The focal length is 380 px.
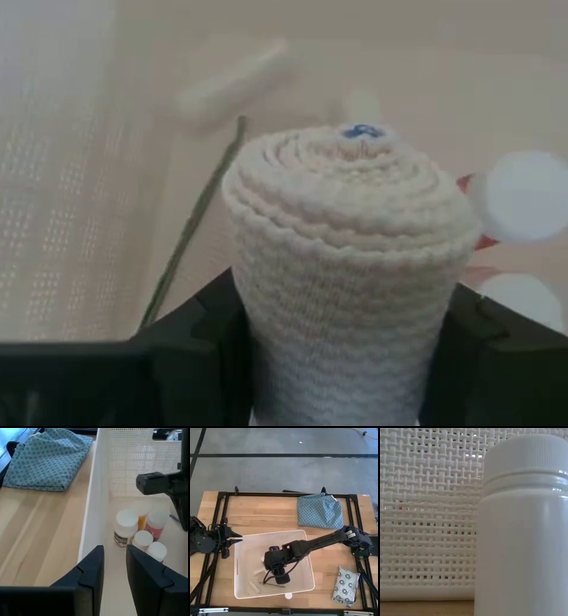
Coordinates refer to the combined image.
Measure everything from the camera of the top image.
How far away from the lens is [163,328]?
0.065m

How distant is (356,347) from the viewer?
64 mm

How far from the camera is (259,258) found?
64 mm

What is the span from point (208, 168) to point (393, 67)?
0.135m

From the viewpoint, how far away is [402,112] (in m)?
0.241

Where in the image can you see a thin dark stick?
(192, 225)

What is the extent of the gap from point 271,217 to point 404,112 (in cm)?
20.5

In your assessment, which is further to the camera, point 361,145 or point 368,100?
point 368,100

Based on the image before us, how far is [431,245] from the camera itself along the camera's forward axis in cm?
6.0

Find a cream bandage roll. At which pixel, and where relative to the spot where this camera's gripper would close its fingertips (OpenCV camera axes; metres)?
(347, 238), offset (-0.001, -0.015, -0.050)

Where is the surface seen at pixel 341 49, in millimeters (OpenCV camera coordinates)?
(38, -108, 253)

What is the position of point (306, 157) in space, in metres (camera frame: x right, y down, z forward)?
(0.004, -0.010, 0.071)

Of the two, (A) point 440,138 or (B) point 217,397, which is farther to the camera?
(A) point 440,138

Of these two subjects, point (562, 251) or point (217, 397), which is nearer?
point (217, 397)

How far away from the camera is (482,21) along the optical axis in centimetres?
24.6

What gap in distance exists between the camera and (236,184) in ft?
0.221

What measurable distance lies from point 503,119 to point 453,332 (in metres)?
0.215

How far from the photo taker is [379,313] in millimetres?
61

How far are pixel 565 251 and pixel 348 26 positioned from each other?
191 millimetres
